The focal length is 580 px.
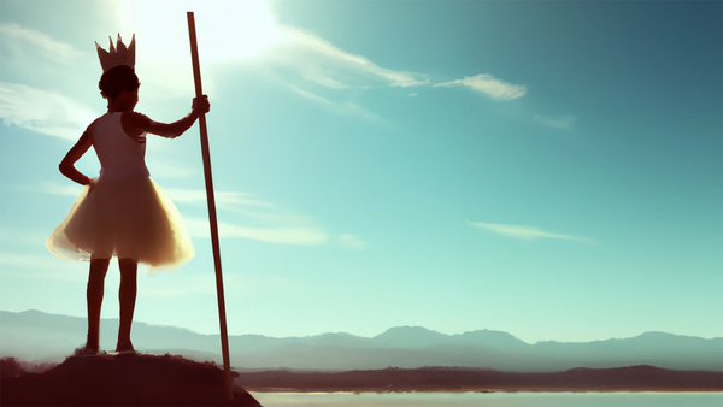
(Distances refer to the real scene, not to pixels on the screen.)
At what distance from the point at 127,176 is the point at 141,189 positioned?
177 millimetres

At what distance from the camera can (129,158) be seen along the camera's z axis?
5.34 meters

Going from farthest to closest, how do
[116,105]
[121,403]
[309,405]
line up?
[309,405]
[116,105]
[121,403]

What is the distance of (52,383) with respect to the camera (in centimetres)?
470

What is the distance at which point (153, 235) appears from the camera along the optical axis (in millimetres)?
5289

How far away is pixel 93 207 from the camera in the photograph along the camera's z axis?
5.28m

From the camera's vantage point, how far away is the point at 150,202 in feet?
17.4

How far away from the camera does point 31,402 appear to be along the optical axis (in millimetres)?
4559

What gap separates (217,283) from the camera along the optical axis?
4699 mm

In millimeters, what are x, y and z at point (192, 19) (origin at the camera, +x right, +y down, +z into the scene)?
(-1435, -1557, 4945)

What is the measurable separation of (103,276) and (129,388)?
113 centimetres

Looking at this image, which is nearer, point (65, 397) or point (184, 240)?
point (65, 397)

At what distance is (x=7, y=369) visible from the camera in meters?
5.06

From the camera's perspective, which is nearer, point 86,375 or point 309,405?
point 86,375

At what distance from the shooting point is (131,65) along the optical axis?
5.56 meters

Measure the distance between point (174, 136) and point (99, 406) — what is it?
7.49ft

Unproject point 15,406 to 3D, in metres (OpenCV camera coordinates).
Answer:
(-2.69, 1.57, 4.52)

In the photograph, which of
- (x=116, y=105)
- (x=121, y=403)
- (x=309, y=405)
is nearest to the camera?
(x=121, y=403)

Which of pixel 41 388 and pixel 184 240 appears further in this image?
pixel 184 240

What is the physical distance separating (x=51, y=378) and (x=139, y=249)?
1239 mm

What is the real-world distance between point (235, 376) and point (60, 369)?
1.43 m

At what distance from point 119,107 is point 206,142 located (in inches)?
48.7

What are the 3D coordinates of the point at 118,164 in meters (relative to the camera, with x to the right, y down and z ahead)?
(-2.22, -0.36, 5.34)
